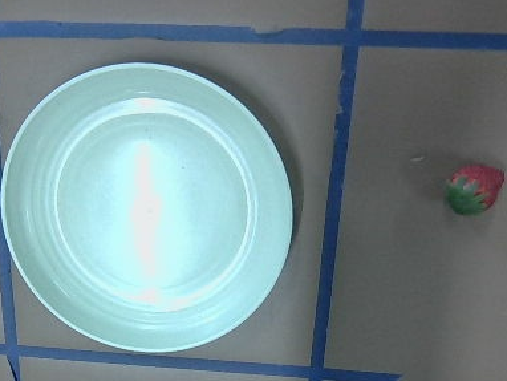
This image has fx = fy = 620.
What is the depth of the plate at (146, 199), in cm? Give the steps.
Real span ≈ 19.7 cm
Opposite edges: (14, 141), (279, 274)
Span in pixels = √((279 − 14)² + (274 − 141)²) = 297 px
Distance from the camera = focal length × real span ÷ span in pixels = 620 × 19.7 ÷ 297 = 41.1 cm
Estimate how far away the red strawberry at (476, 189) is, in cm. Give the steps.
Real span ≈ 3.1 cm
Opposite edges: (447, 189), (499, 189)
Span in pixels = 499 − 447 = 52 px
Distance from the camera = focal length × real span ÷ span in pixels = 620 × 3.1 ÷ 52 = 37.0 cm
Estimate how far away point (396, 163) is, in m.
0.410
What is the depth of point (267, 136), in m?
0.390
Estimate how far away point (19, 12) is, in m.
0.402
